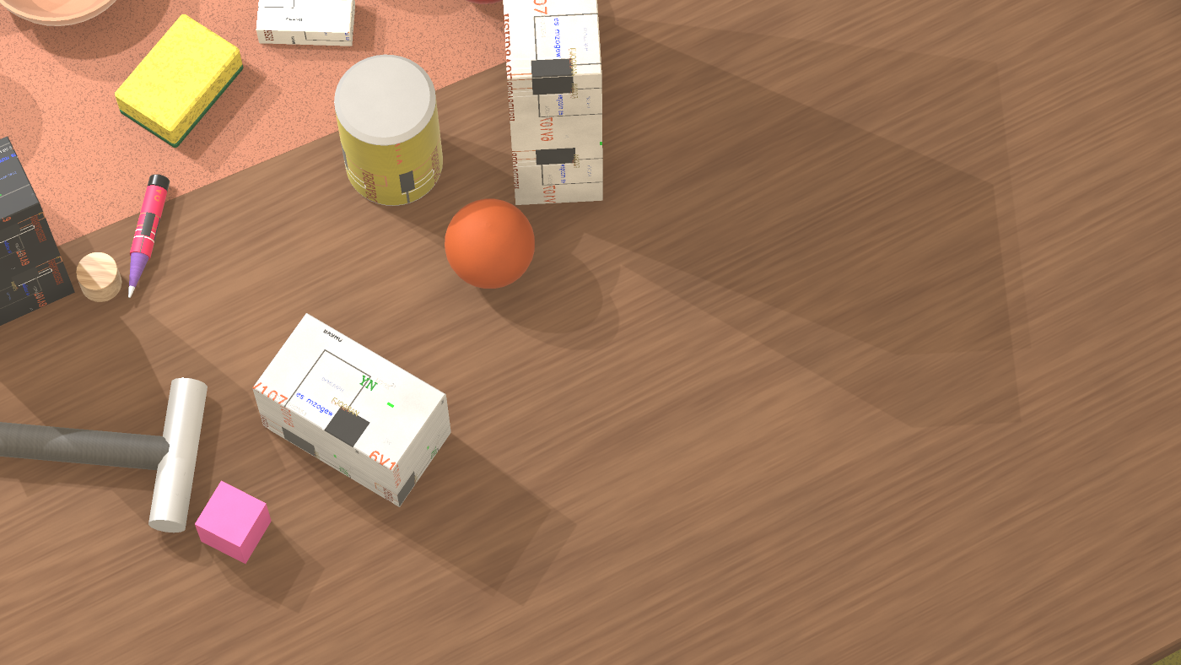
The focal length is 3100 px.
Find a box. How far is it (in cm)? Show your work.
Location: (306, 22)
Edge pixels: (256, 23), (353, 23)
Apparent size = 353 - 256 = 97 px
Physical size: about 7.4 cm
Depth = focal length * physical size / apparent size = 3100 * 7.4 / 97 = 236.5 cm
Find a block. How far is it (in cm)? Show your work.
Location: (233, 521)
Edge pixels: (217, 549), (249, 494)
Apparent size = sqrt((249 - 217)^2 + (549 - 494)^2) = 64 px
Physical size: about 4.5 cm
Depth = focal length * physical size / apparent size = 3100 * 4.5 / 64 = 218.0 cm
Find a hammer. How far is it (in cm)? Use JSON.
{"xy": [129, 451], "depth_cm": 223.5}
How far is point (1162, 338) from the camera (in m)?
2.290
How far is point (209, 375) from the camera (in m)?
2.284
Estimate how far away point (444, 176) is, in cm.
234.7
